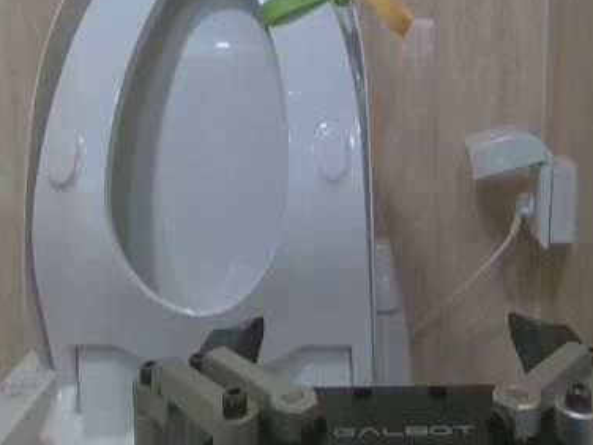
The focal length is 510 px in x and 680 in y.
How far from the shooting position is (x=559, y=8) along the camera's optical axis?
755mm

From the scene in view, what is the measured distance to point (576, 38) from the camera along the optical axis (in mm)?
688

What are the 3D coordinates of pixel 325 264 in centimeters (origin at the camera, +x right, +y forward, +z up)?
(3.1, 53.9, -3.2)

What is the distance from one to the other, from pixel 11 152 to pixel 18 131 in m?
0.034

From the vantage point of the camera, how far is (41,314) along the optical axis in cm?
62.4

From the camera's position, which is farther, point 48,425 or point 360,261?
point 48,425

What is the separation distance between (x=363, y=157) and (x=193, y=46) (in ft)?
0.807

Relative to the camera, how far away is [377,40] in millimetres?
854

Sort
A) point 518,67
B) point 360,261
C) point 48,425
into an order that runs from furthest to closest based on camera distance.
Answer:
point 518,67
point 48,425
point 360,261

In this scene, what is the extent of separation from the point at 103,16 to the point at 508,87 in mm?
628

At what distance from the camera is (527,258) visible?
0.848 metres

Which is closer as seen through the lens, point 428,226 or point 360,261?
point 360,261

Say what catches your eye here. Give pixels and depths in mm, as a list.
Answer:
- lid (199, 169): 633 mm

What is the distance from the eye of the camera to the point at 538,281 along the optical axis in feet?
2.782

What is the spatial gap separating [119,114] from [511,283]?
660 millimetres

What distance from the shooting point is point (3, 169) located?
993 millimetres

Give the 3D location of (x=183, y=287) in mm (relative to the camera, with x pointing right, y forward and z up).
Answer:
(-133, 639, -57)

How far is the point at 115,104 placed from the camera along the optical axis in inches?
23.16
